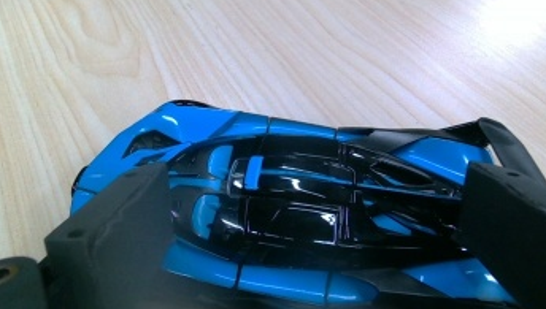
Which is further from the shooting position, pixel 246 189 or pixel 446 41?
pixel 446 41

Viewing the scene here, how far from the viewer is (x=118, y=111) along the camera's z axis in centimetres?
16.0

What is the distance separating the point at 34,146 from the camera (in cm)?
14.8

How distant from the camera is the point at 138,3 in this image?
214 millimetres

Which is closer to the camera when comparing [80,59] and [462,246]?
[462,246]

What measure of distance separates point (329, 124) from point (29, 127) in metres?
0.133

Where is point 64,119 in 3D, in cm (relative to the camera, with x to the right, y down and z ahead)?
(-9.3, -1.6, 15.7)

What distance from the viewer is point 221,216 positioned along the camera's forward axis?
101 mm

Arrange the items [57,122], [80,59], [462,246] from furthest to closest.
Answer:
1. [80,59]
2. [57,122]
3. [462,246]

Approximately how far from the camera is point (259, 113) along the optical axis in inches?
6.37

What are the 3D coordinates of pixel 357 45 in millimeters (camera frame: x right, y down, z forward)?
(48, -62, 194)

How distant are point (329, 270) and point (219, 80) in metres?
0.115

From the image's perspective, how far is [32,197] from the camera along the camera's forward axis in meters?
0.133

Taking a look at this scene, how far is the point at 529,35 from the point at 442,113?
0.100m

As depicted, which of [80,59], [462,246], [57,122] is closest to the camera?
[462,246]

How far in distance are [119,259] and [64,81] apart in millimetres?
141

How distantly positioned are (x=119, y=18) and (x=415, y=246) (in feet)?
0.658

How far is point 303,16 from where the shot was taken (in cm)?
21.0

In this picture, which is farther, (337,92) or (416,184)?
(337,92)

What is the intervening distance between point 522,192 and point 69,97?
179 millimetres

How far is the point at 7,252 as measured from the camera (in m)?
0.120

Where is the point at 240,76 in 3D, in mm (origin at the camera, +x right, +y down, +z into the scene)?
(-16, -39, 176)

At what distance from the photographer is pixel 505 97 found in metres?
0.171
